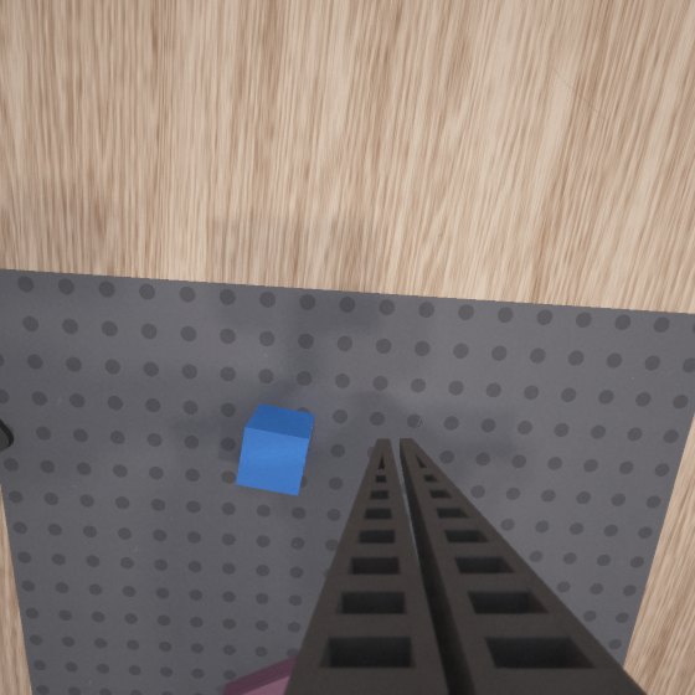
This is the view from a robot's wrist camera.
Question: Say how far the cube at pixel (x=274, y=449) is from the surface at (x=308, y=31). Measure in centimetres. Number only.
Answer: 19.0

Question: Who's farther from the camera here, the cube at pixel (x=274, y=449) or the surface at (x=508, y=417)?
Answer: surface at (x=508, y=417)

Question: What's the spatial distance between the surface at (x=508, y=417) and the surface at (x=202, y=493) (centimetres)? Number only.
Answer: 17.8

Question: Can you tell how far the surface at (x=372, y=262) is from the camera (centimetres)? Number only.
Answer: 18.3

Question: How far away from the viewer does the surface at (x=202, y=493) sit (centimetres)? Number only.
Answer: 21.0

Question: distance camera the surface at (x=211, y=40)
Measure in centimetres. Number only.
Answer: 16.3

